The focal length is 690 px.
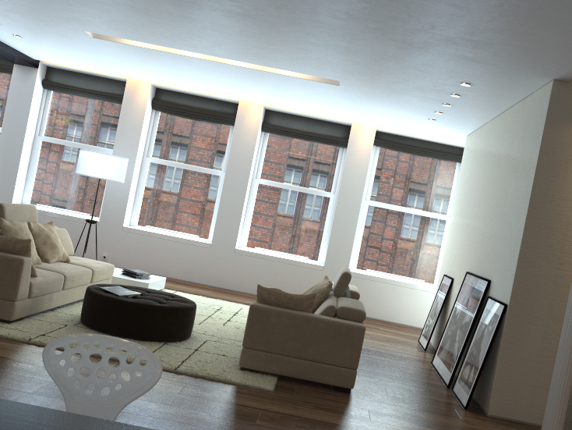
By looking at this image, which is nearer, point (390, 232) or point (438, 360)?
point (438, 360)

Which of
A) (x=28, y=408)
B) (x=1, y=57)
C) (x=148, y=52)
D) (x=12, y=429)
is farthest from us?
(x=1, y=57)

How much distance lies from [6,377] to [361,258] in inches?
291

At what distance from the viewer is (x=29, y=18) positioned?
8.07m

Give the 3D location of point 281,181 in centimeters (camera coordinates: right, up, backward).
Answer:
(-7, 55, -1147)

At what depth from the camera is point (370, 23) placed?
543cm

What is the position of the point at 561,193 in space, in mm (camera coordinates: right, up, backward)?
(2405, 191, -5905)

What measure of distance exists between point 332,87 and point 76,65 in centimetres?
467

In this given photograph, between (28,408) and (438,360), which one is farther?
(438,360)

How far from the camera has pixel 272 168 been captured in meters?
11.5

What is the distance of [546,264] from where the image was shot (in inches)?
233

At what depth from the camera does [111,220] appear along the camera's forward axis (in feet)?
37.0

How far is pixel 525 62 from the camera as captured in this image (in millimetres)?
5605

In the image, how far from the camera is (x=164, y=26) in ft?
23.2

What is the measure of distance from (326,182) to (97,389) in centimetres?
910

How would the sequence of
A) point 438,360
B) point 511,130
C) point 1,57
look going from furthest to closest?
point 1,57
point 438,360
point 511,130

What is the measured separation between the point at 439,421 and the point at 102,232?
7317mm

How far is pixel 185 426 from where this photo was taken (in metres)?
4.27

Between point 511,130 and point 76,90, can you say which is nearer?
point 511,130

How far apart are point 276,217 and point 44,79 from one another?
4421mm

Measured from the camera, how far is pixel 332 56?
6813 millimetres

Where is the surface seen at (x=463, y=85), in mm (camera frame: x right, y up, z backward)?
(1771, 1293, -6824)

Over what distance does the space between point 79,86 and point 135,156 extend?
5.16 feet
